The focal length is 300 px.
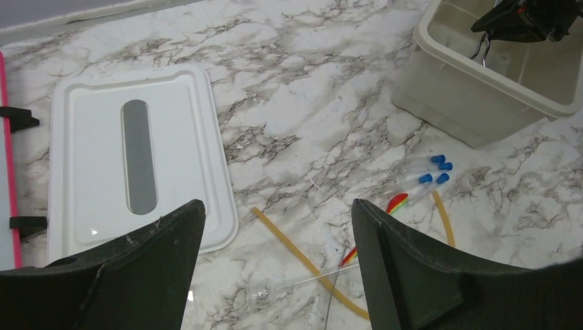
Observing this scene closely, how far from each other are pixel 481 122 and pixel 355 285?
0.941 ft

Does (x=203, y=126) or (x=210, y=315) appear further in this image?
(x=203, y=126)

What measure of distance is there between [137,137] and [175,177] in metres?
0.08

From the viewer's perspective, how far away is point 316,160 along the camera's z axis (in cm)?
43.6

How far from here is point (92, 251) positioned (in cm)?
8.1

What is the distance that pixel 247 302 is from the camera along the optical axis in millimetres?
349

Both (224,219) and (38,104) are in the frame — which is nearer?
(224,219)

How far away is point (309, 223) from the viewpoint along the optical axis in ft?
1.30

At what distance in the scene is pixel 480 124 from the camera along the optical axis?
0.42 metres

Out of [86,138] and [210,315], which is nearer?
[210,315]

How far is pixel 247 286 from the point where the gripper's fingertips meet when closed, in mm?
246

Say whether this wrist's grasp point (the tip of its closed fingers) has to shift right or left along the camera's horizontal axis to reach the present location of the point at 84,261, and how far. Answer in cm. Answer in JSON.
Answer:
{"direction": "left", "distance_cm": 4.4}

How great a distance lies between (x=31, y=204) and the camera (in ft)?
1.18

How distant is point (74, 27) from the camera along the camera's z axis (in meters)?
0.48

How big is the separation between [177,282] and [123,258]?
0.125 ft

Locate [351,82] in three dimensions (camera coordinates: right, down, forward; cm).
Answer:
(9.7, -14.5, 50.3)

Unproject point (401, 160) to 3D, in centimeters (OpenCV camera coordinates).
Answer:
(16.2, -1.2, 45.0)

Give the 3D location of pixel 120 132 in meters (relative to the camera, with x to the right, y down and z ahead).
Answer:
(-0.234, -0.049, 0.399)

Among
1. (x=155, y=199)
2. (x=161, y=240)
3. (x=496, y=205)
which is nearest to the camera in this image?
(x=161, y=240)

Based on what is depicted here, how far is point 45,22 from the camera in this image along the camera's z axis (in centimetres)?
47.8

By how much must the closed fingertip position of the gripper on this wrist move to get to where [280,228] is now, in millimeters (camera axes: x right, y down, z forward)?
(-11, 60, 240)

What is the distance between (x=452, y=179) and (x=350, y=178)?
0.16 meters

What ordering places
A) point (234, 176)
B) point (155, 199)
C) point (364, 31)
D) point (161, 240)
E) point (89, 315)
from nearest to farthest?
1. point (89, 315)
2. point (161, 240)
3. point (155, 199)
4. point (234, 176)
5. point (364, 31)

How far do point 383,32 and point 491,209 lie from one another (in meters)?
0.36

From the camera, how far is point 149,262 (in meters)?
0.09

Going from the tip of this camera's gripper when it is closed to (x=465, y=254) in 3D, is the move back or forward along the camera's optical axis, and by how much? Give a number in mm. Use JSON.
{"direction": "back", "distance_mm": 67}

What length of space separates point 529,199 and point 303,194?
0.35 meters
